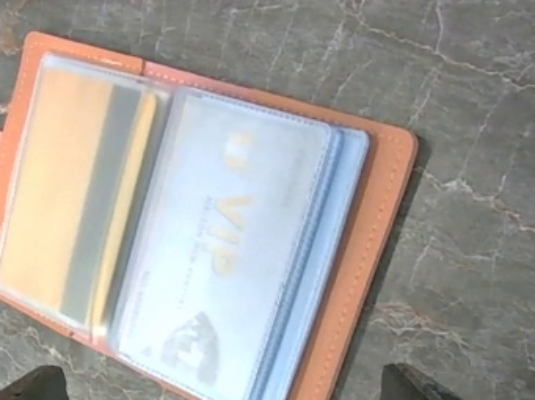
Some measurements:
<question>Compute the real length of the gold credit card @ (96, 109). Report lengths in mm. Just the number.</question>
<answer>90</answer>
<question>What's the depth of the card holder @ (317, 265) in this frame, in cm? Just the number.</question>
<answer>20.2</answer>
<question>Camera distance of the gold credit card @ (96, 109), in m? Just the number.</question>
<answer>0.240</answer>
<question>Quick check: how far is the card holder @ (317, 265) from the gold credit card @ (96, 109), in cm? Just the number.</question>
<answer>10.1</answer>
